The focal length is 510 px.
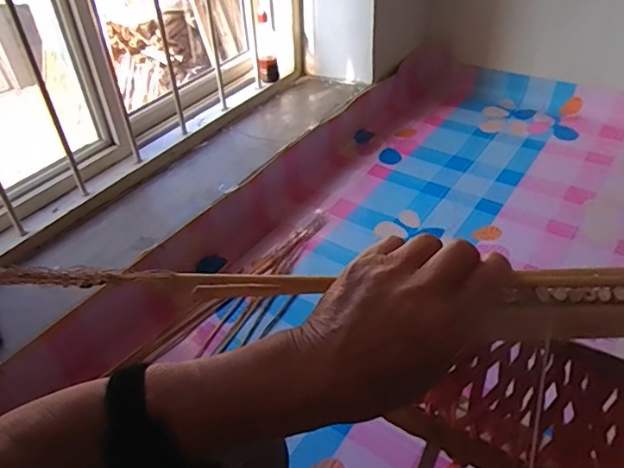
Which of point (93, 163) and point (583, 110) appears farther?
point (583, 110)

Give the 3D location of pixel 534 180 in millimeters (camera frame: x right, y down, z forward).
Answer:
(587, -143, 1388)

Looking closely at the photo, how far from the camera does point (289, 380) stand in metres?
0.266

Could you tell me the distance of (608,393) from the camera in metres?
0.645

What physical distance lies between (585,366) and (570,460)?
141 millimetres

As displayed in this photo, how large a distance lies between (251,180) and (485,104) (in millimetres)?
897

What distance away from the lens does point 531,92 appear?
1.668 meters

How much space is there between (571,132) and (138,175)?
1.218 m

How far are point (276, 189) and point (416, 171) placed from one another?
425mm

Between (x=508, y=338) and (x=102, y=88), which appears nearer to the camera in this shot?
(x=508, y=338)

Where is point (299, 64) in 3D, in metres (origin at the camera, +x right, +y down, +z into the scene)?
(-0.043, -0.547, 1.644)

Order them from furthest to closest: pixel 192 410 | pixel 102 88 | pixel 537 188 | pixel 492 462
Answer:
pixel 537 188, pixel 102 88, pixel 492 462, pixel 192 410

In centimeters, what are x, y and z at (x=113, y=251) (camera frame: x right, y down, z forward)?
(-42.6, 3.8, 106.9)

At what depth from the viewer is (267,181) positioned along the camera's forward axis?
1271 mm

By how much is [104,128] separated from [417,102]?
1006mm

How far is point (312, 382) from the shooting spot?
10.29 inches

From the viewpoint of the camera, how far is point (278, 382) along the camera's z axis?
0.267 metres

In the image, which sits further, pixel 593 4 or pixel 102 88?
pixel 593 4

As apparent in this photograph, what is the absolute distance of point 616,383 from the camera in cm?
65.3

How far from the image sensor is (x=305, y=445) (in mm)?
864

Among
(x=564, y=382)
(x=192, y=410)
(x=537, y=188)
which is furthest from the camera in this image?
(x=537, y=188)

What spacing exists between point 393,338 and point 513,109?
1610 millimetres

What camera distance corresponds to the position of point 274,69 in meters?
1.581
